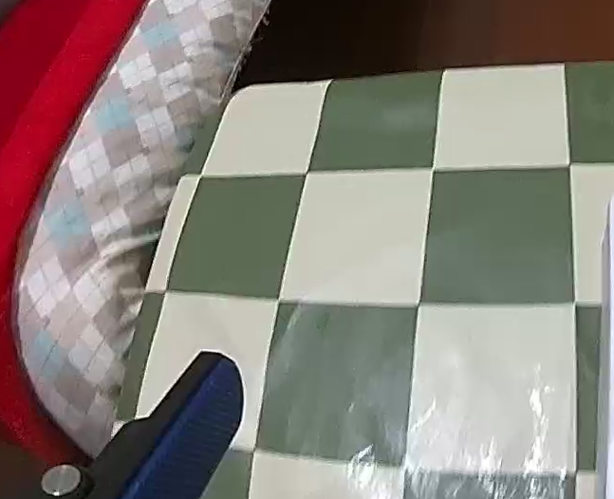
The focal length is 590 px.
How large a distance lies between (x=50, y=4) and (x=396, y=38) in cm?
69.4

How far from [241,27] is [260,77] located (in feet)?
1.963

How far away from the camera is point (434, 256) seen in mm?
295

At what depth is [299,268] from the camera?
1.053ft

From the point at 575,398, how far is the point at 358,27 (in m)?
0.969

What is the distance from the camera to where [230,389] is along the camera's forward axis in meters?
0.114

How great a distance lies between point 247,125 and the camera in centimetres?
38.8

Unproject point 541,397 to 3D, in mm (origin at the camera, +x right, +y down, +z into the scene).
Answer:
(102, 69, 242)

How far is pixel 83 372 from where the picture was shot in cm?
35.7

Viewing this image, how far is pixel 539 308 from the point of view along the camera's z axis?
0.857ft

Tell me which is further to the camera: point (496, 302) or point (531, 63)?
point (531, 63)

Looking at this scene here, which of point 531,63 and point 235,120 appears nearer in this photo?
point 235,120

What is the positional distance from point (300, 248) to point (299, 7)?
97.7 centimetres

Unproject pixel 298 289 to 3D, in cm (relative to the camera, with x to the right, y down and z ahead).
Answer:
(-0.5, 2.2, 31.5)

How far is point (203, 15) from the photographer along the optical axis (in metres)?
0.481

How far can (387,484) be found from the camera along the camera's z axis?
0.252 meters

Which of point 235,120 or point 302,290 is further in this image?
point 235,120

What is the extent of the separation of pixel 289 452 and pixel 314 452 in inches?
0.51

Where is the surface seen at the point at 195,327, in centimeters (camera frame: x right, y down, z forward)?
(-6.5, 4.4, 32.8)

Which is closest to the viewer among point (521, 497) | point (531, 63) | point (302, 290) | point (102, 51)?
point (521, 497)

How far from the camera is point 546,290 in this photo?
0.264 metres

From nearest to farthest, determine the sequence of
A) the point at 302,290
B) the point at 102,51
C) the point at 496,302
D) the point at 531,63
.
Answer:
the point at 496,302 → the point at 302,290 → the point at 102,51 → the point at 531,63

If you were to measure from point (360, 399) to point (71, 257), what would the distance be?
0.714 ft
